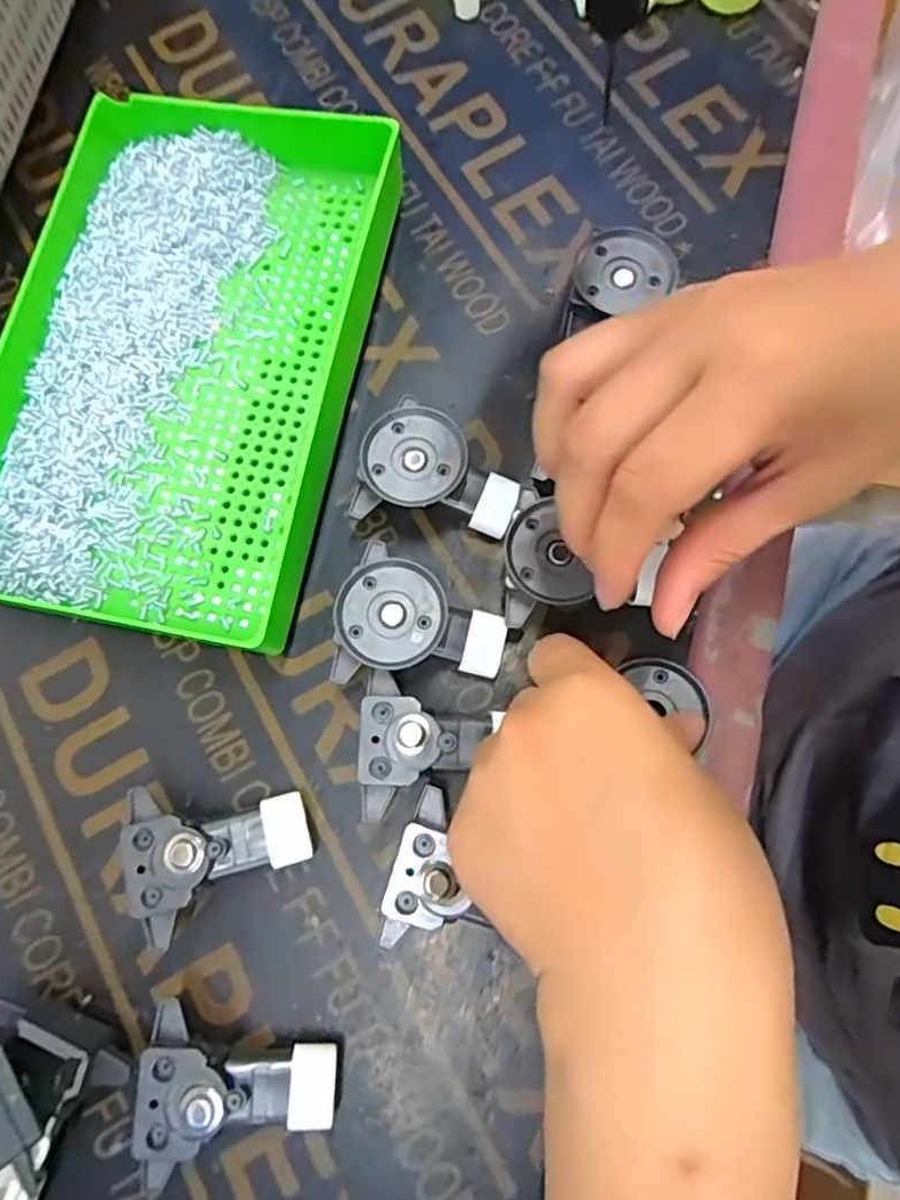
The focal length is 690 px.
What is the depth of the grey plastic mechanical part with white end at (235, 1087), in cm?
24.2
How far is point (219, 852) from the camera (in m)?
0.251
